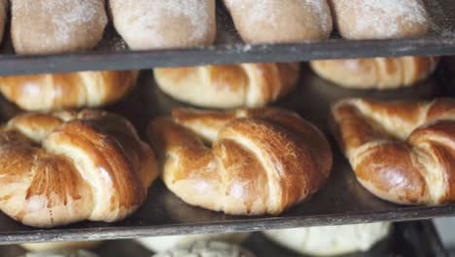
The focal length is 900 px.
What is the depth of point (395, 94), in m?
0.721
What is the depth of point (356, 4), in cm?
58.4
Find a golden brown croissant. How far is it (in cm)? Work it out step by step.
Location: (241, 159)
Edge pixels: (157, 151), (331, 166)
Span in the image = sqrt((331 - 157)^2 + (166 - 151)^2) = 175 px
True span ≈ 12.0 cm
Distance = focal length * true span / span in the image = 900 * 12.0 / 175 = 61.7 cm
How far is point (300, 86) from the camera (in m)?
0.725
